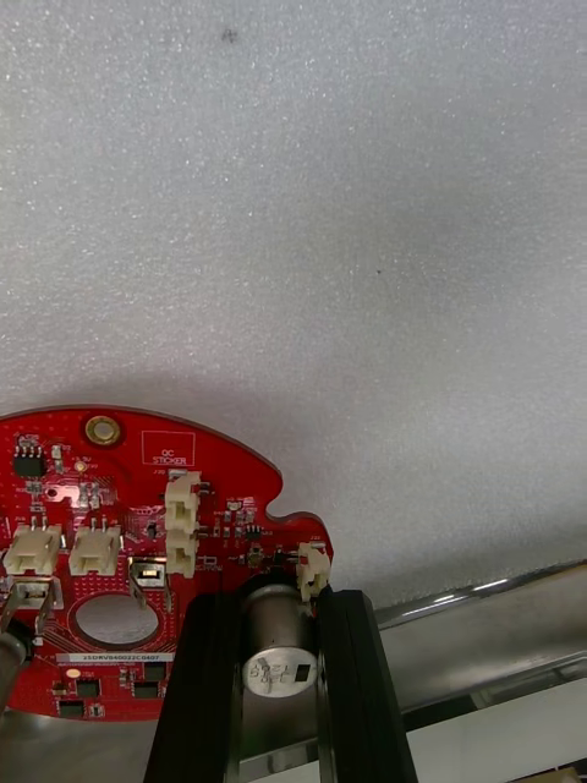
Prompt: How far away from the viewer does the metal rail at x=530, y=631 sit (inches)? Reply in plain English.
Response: Roughly 5.5 in.

